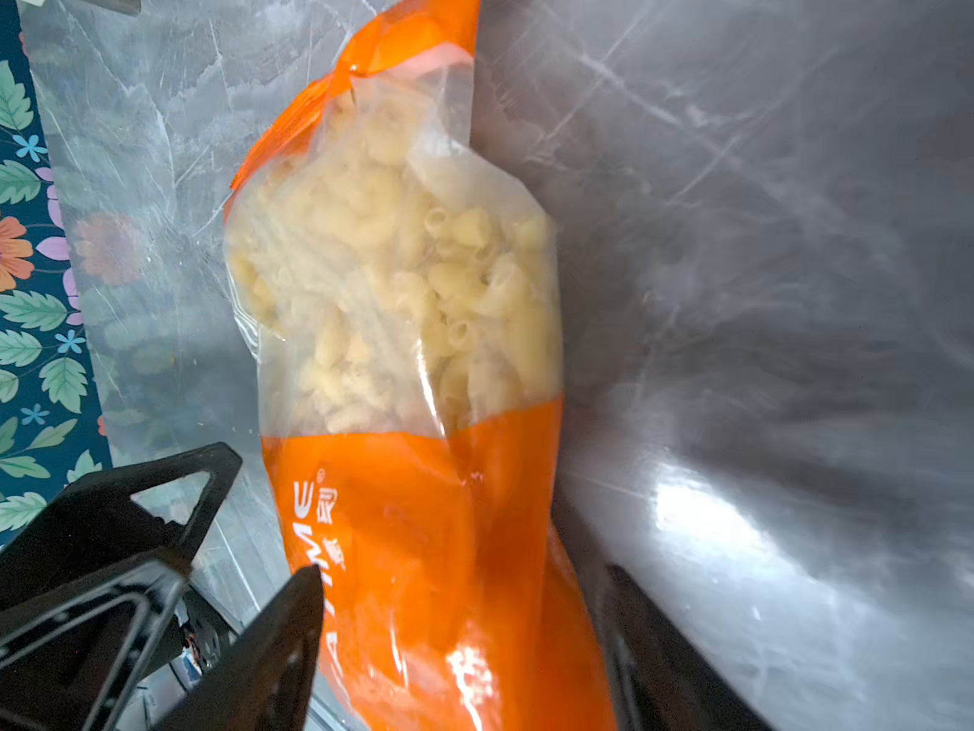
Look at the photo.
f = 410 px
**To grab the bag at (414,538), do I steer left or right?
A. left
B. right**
A. left

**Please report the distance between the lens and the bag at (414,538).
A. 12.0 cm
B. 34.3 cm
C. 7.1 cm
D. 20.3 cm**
A. 12.0 cm

